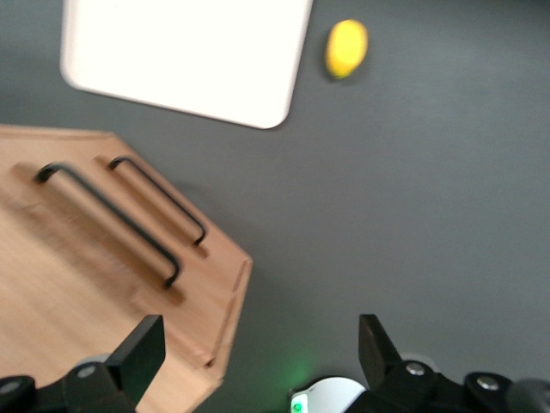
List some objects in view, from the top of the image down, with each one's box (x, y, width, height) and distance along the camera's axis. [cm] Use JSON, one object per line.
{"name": "white tray", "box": [60, 0, 253, 128], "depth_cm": 54.9}
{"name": "yellow lemon", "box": [326, 20, 42, 58], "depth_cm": 50.9}
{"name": "wooden cabinet", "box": [0, 126, 252, 287], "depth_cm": 31.7}

